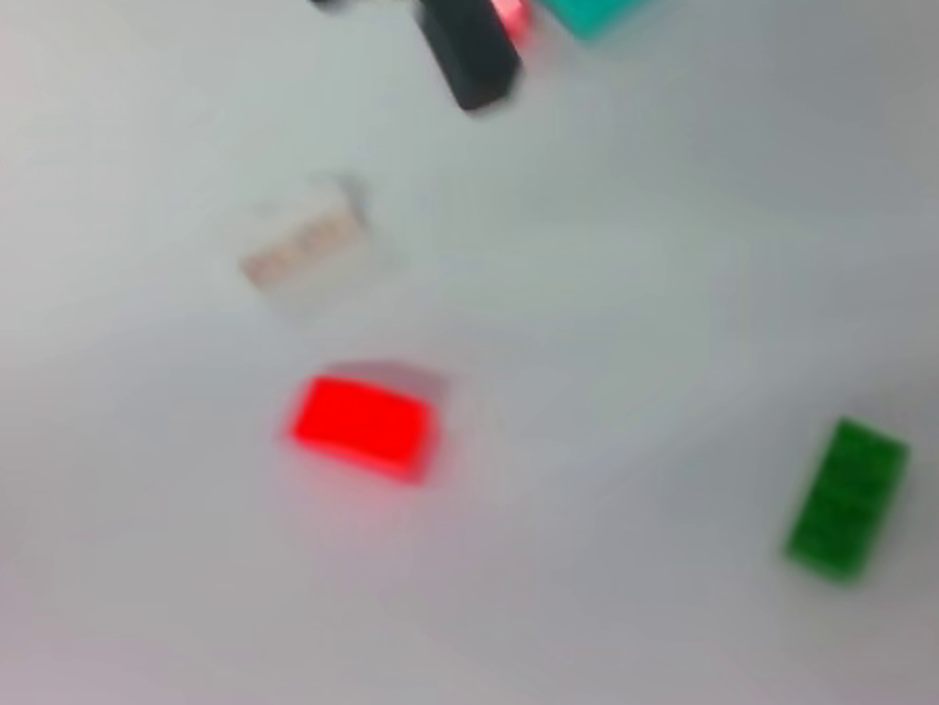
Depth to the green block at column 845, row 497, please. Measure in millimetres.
Roughly 272 millimetres from the viewpoint.
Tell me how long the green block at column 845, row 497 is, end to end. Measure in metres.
My estimate is 0.035 metres.
